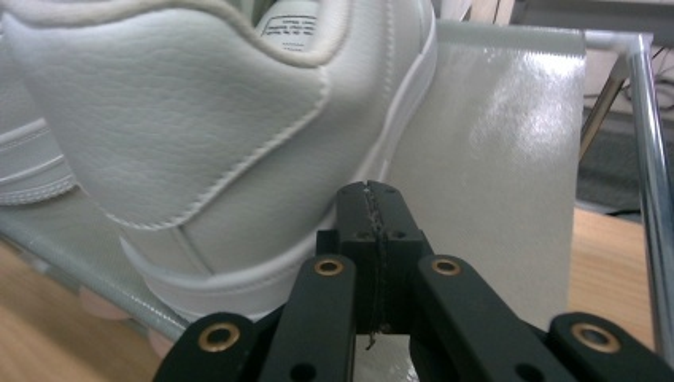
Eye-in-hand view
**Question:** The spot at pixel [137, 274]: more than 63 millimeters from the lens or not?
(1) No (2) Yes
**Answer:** 2

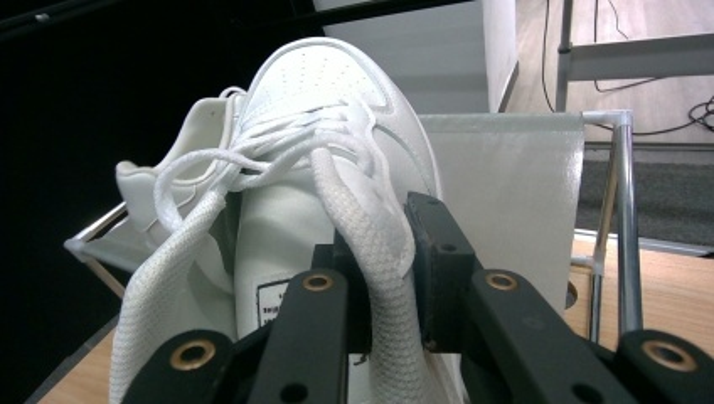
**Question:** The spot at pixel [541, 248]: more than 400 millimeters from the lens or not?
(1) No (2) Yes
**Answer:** 1

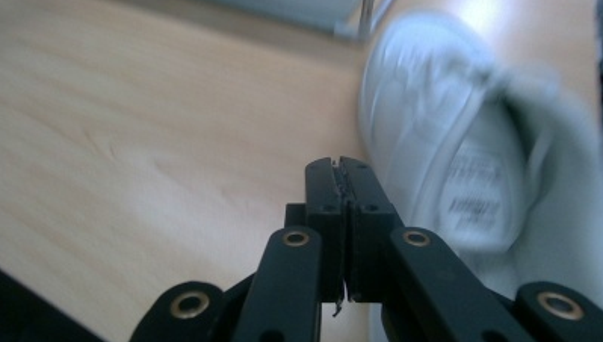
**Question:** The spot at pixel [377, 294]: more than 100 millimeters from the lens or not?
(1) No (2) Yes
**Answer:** 1

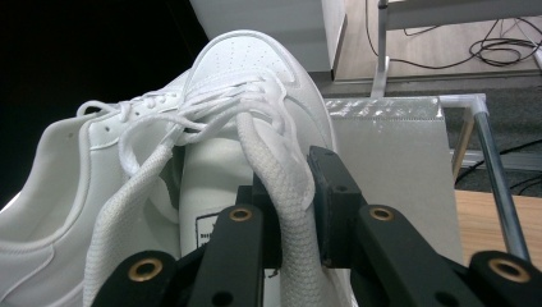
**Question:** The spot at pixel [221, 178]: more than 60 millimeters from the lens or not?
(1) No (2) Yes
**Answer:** 2

